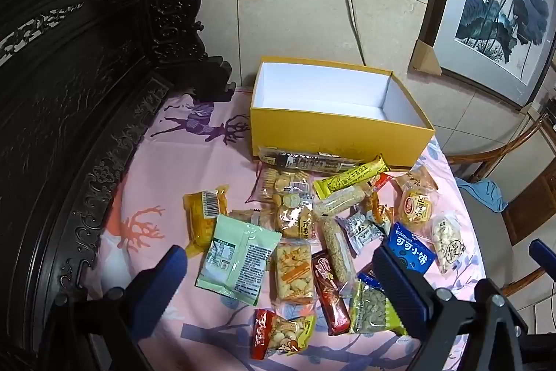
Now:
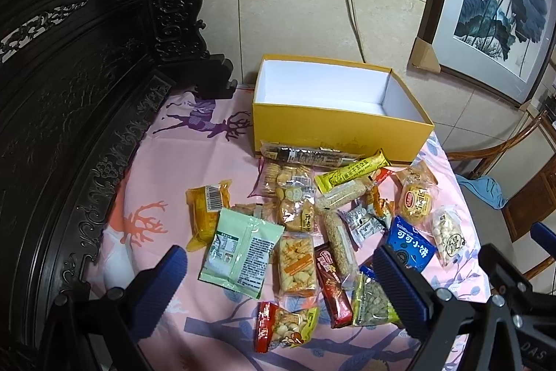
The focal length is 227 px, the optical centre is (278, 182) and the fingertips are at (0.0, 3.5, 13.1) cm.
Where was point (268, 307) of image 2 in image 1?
[265, 314]
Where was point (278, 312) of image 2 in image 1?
[274, 319]
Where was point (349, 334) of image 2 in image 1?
[346, 341]
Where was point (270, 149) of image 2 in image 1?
[268, 154]
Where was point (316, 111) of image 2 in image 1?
[314, 116]
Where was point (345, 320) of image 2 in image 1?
[342, 327]
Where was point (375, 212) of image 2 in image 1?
[374, 219]
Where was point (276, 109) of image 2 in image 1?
[274, 113]
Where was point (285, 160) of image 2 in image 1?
[283, 165]
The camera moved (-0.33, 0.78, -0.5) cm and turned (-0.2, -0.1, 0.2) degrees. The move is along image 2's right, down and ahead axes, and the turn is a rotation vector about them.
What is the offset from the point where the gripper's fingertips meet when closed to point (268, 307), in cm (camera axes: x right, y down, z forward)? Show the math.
In image 1: (265, 314)
Lens distortion: too large to triangulate
Depth by eye ≈ 25.8 cm
Right of the camera ≈ -1.3 cm
Down from the camera ≈ 16.0 cm
Offset = (right, down, depth) − fingertips = (-1.3, 16.0, 25.8) − (0.0, 3.5, 13.1) = (-1.3, 12.5, 12.7) cm
Between the fingers? no
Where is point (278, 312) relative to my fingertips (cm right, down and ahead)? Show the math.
In image 1: (274, 319)
Lens distortion: too large to triangulate
Depth by eye ≈ 25.5 cm
Right of the camera ≈ -0.1 cm
Down from the camera ≈ 16.5 cm
Offset = (right, down, depth) − fingertips = (-0.1, 16.5, 25.5) − (0.0, 3.5, 13.1) = (-0.1, 13.0, 12.4) cm
Between the fingers? no
